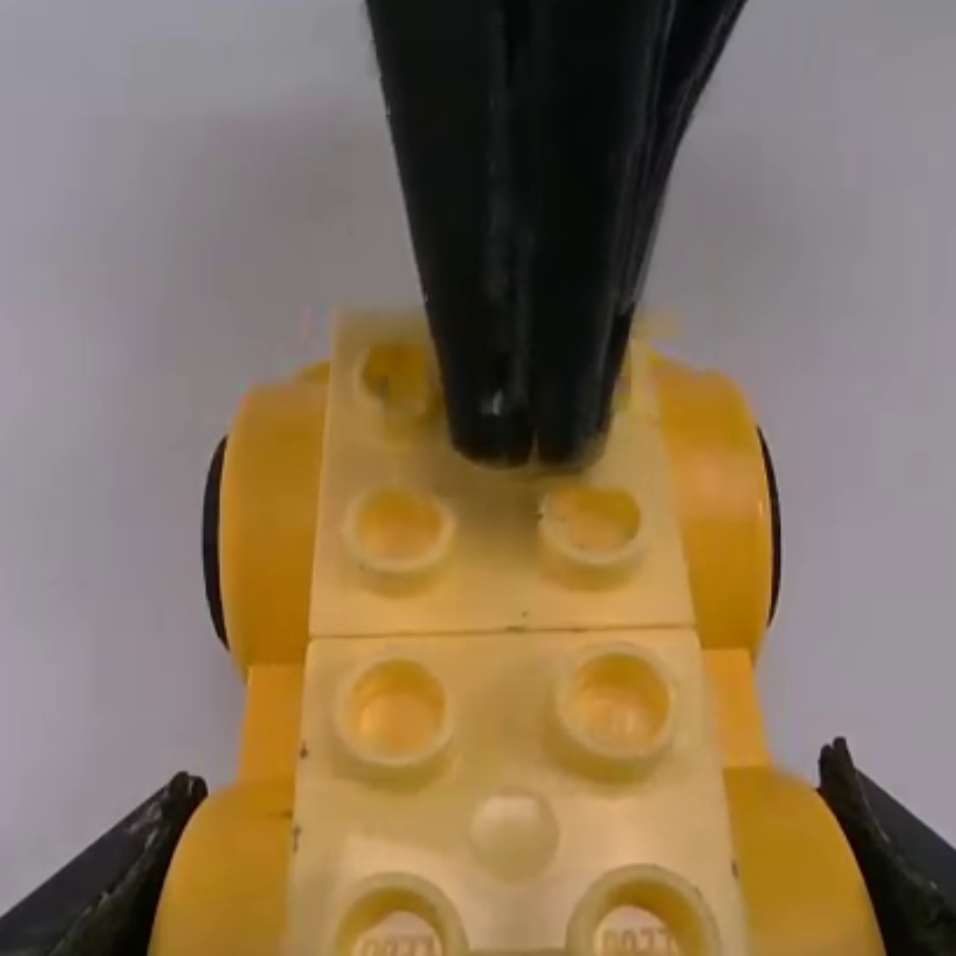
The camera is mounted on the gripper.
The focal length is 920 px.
Input: What is the current distance between the fingertips and the taxi at [272, 515] (cm)? Digits only.
Output: 3.9
Input: Vertically, in the gripper's view, how far is the brick at [496, 576] from the jaws' center line (cm)? Digits only. Count down as positive.
Output: -3.3
